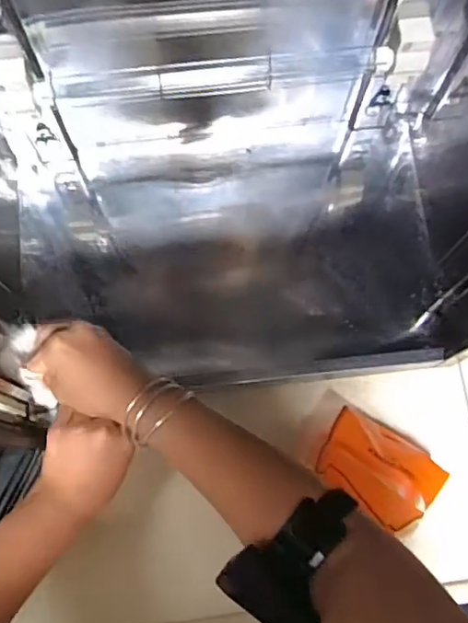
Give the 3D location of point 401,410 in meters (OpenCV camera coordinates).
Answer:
(0.185, 0.115, 0.599)

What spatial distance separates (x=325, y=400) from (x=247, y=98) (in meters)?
0.33

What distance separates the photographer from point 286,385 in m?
0.57

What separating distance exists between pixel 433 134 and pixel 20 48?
16.58 inches

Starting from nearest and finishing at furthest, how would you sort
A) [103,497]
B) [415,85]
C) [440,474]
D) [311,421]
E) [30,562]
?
[30,562] → [103,497] → [440,474] → [311,421] → [415,85]

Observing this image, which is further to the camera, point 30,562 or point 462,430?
point 462,430

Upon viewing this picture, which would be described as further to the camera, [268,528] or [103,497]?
[103,497]

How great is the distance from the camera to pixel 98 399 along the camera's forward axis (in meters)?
0.43

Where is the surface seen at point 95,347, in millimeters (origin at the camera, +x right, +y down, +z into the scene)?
(-113, 32, 439)

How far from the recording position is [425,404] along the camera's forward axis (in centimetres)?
58.0

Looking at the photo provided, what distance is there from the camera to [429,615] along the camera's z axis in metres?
0.32

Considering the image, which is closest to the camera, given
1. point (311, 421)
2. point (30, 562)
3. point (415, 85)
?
point (30, 562)

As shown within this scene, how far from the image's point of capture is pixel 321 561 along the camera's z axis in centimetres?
34.7

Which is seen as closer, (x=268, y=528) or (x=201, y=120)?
(x=268, y=528)

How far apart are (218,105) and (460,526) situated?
1.684 ft

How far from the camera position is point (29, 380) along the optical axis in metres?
0.46

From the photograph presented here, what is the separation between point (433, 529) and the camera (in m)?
0.56

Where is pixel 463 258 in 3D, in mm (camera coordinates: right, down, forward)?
(196, -41, 484)

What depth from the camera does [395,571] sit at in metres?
0.34

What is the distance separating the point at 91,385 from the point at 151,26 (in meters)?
0.36

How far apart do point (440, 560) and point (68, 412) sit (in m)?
0.41

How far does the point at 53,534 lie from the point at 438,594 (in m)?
0.28

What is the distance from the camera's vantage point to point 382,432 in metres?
0.51
